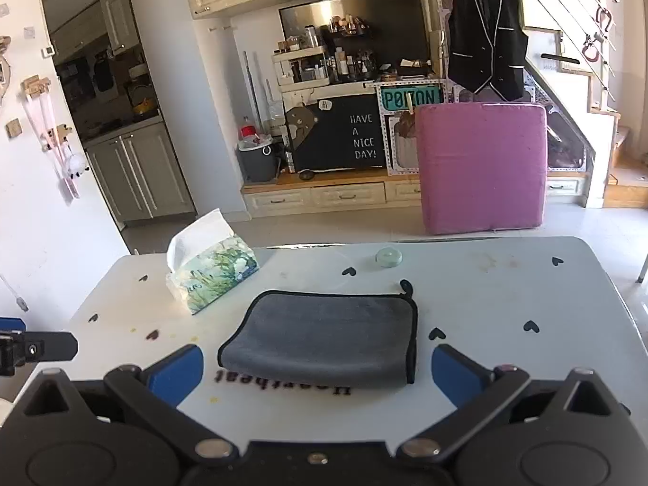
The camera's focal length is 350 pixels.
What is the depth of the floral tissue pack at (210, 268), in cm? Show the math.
Real size ~ 14.8 cm
Edge pixels: (182, 230), (226, 291)
Size in the image = sqrt((226 - 182)**2 + (291 - 230)**2) = 75 px
Distance from the camera = focal length * real size / size in the image = 350 * 14.8 / 75 = 69.1 cm
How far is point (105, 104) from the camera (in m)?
2.515
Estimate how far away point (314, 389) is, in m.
0.474
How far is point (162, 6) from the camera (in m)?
1.597
